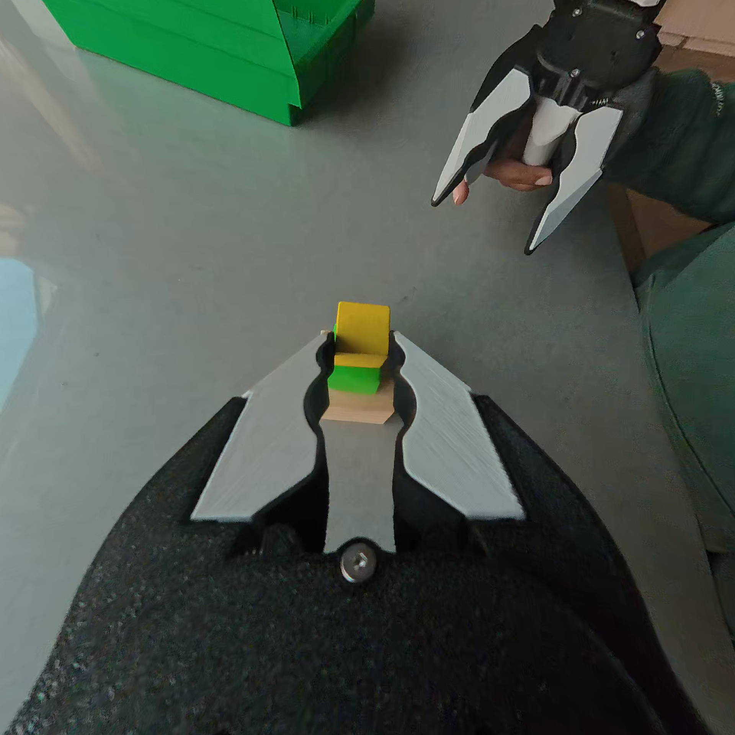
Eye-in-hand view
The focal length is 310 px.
<question>Work out which of the green cube at pixel 351,378 and the yellow cube at pixel 362,329 is closer to the camera.</question>
<answer>The yellow cube.</answer>
<question>What's the camera's distance to the green plastic bin at pixel 198,51?</question>
<answer>11.4 inches.</answer>
<question>Say whether the spot at pixel 188,459 is located less than 6.7 inches from the camera that shot this. Write 1 for yes and 0 for no.</question>
<answer>1</answer>
<question>Estimate the distance between the camera and the spot at pixel 668,655.</question>
<answer>8.0 inches.</answer>
<question>Which is closest to the camera between the spot at pixel 25,470 and the spot at pixel 306,393?</question>
<answer>The spot at pixel 306,393.</answer>
<question>Of the spot at pixel 720,167 and the spot at pixel 297,467, which sits deeper in the scene?</question>
<answer>The spot at pixel 720,167.</answer>
<question>Less than 21 inches between the lens and the spot at pixel 64,276? Write 1 for yes and 0 for no.</question>
<answer>1</answer>
